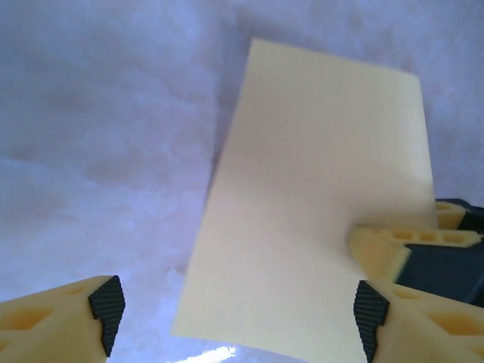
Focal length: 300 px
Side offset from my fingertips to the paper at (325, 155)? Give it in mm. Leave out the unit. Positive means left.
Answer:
-55
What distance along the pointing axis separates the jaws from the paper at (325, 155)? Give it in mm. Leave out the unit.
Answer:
110
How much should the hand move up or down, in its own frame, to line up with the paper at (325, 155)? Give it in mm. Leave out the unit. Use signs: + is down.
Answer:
-5
